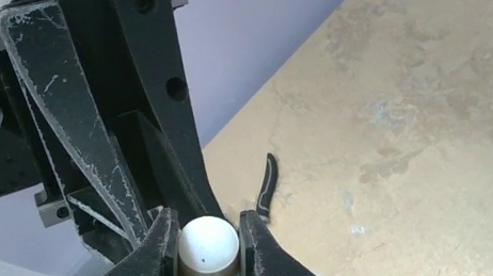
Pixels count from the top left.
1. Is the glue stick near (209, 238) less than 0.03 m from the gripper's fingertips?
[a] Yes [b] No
a
